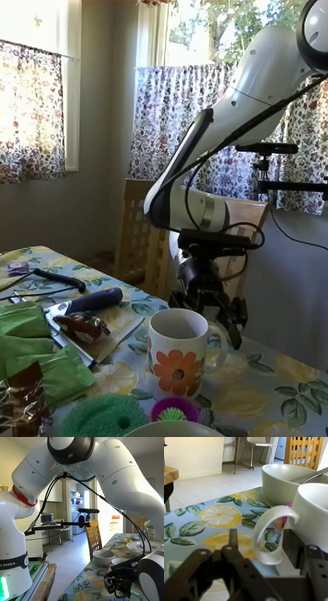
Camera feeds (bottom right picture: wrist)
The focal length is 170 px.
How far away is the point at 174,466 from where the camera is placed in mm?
2259

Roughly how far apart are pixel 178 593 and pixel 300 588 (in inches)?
2.46

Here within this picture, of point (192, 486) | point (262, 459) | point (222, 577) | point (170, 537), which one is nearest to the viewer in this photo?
point (222, 577)

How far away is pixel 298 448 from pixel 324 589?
42.67 inches

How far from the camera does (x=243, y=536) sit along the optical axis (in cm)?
25.1

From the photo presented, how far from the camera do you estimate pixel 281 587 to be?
8.9 centimetres

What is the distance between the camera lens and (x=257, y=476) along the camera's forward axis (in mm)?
3126

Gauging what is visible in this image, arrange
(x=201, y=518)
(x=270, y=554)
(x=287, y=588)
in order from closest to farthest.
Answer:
(x=287, y=588) → (x=270, y=554) → (x=201, y=518)

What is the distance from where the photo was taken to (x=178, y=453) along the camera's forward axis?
2.243 meters

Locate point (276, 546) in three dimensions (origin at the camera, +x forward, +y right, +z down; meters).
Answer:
(0.244, 0.043, 0.040)

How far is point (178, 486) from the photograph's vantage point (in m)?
2.189

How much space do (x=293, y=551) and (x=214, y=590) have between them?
0.282ft

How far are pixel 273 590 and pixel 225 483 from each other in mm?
2543

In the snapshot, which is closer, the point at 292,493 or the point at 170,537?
the point at 170,537

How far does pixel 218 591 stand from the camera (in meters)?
0.165

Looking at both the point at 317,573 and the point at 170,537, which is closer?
the point at 317,573

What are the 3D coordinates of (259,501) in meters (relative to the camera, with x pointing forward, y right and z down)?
(0.370, 0.030, -0.039)

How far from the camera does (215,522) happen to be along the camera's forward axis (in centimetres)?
27.2

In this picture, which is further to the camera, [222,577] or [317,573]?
[222,577]

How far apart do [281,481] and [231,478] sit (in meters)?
2.565

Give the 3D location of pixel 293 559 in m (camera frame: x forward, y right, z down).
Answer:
(0.147, 0.040, 0.035)

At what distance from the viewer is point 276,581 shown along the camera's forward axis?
0.308ft

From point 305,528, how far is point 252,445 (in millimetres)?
3970
